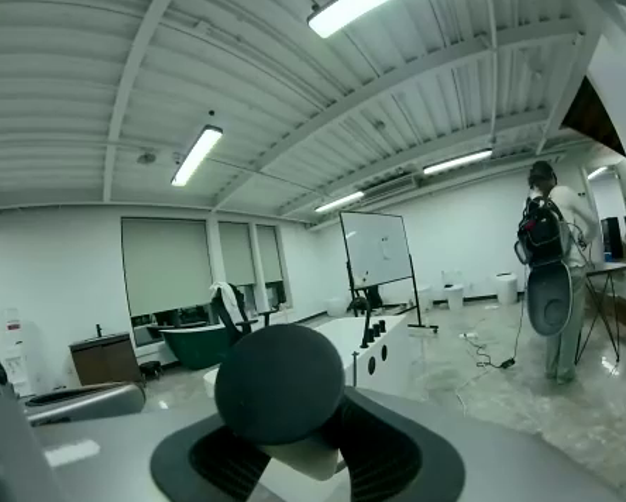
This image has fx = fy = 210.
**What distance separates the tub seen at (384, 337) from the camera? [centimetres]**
About 130.4 cm.

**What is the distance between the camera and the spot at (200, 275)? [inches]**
Maybe 149.8 in.

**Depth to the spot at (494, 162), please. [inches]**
Its depth is about 138.0 in.

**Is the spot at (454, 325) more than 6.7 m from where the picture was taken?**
No

